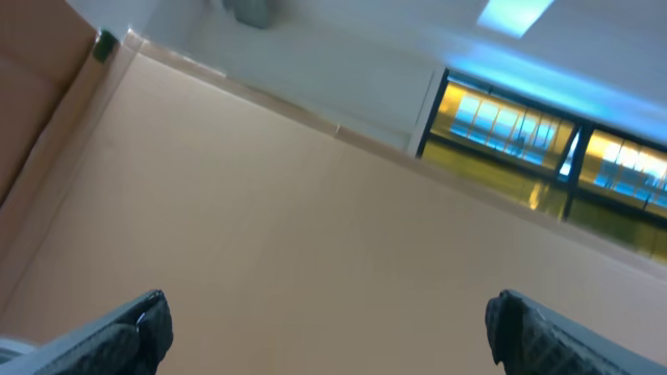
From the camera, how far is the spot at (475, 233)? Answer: Approximately 2.5ft.
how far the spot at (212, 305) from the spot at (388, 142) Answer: Approximately 7.0ft.
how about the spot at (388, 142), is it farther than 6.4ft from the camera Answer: Yes.
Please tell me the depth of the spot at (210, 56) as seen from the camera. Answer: Approximately 8.9ft.
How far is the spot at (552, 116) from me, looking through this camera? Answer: Approximately 8.6ft.
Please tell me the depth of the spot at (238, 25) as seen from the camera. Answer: Approximately 9.1ft.
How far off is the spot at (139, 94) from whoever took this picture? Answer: Approximately 2.4ft.
